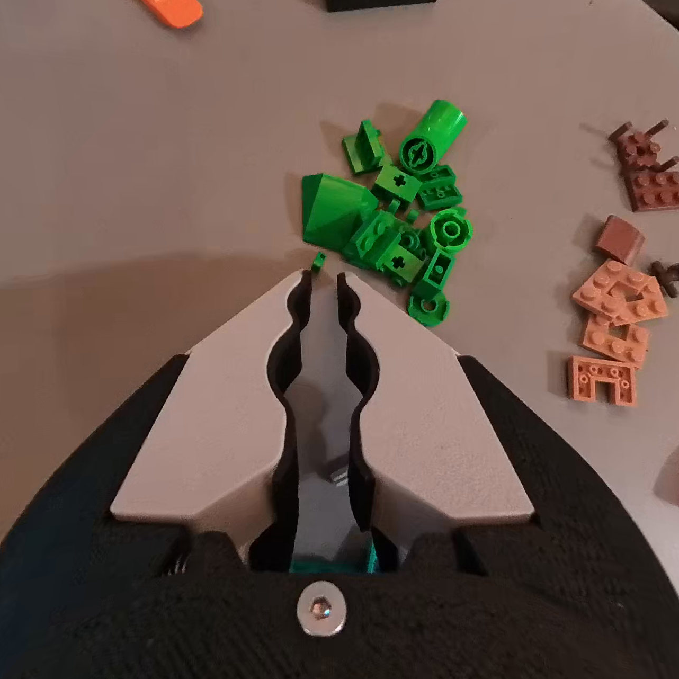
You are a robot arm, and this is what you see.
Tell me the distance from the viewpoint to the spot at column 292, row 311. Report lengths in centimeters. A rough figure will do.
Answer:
12 centimeters
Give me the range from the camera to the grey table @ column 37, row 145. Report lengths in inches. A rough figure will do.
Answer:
6 inches
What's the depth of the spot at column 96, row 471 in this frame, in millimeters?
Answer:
71 millimeters
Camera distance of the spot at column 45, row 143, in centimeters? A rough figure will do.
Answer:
15 centimeters
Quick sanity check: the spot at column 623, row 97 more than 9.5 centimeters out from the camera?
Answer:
Yes
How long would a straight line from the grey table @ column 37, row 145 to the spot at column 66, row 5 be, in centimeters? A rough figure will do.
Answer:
6 centimeters
